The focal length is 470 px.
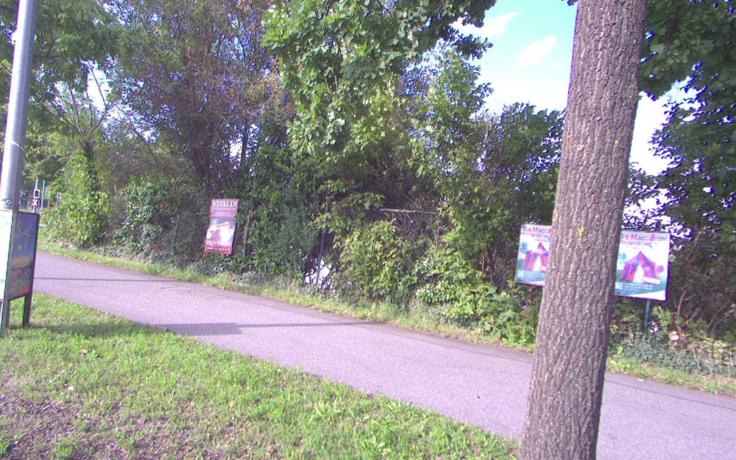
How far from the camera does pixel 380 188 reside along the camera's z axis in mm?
9340

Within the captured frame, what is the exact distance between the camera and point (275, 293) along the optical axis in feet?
29.2

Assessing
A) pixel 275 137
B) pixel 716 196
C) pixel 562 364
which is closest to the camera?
pixel 562 364

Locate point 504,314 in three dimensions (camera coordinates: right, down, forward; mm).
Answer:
(2012, 1208, 7011)

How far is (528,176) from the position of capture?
7162 millimetres

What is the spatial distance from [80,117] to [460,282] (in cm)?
1149

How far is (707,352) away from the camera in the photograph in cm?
623

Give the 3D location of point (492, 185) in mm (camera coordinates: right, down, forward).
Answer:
(1927, -655, 7489)

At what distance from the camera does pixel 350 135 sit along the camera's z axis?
4.81 m

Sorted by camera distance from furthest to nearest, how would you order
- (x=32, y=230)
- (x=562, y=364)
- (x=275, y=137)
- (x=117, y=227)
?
(x=117, y=227)
(x=275, y=137)
(x=562, y=364)
(x=32, y=230)

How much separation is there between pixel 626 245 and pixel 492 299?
508 centimetres

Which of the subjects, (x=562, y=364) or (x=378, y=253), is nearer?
(x=562, y=364)

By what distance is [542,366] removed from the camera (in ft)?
19.3

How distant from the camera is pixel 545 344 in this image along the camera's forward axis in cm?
682

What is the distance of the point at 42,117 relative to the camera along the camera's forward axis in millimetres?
7785

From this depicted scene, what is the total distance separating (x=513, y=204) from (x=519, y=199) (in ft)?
1.81

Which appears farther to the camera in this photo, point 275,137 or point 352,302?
point 275,137

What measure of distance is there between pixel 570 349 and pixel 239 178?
803 centimetres

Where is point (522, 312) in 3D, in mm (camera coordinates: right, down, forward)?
(2290, 1195, 7081)

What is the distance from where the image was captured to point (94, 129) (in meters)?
12.6

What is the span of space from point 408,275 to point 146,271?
634cm

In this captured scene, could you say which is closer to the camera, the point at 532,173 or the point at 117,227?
the point at 532,173

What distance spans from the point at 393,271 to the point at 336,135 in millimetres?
3824
